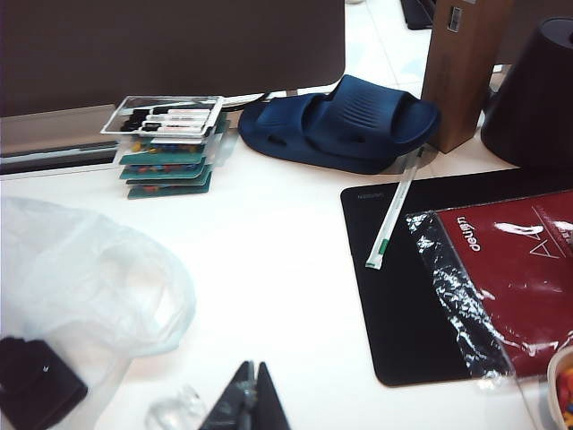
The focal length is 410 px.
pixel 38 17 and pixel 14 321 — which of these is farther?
pixel 38 17

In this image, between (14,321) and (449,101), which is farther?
(449,101)

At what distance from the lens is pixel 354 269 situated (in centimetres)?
50.6

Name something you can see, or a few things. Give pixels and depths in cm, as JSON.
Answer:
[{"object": "flat black rectangular power bank", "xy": [35, 380], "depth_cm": 43.8}, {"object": "navy foam slipper", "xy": [344, 122], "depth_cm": 57.0}, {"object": "black mat", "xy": [407, 295], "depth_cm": 47.3}]

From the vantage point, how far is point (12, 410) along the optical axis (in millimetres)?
420

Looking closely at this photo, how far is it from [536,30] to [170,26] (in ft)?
1.732

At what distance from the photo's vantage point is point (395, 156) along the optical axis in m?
0.577

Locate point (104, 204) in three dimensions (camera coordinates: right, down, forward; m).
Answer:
(-0.292, -0.014, 0.638)

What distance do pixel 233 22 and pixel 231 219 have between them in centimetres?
32.4

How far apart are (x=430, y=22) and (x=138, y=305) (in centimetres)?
82.2

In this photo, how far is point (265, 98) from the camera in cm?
77.1

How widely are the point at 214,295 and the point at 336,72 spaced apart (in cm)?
45.8

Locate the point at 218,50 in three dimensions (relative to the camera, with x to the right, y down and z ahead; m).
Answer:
(-0.123, -0.276, 0.693)

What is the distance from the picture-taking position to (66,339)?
486 mm

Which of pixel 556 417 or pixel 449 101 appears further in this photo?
pixel 449 101

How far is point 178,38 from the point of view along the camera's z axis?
0.675m

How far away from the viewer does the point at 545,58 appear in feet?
1.651

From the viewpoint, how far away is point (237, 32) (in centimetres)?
67.1
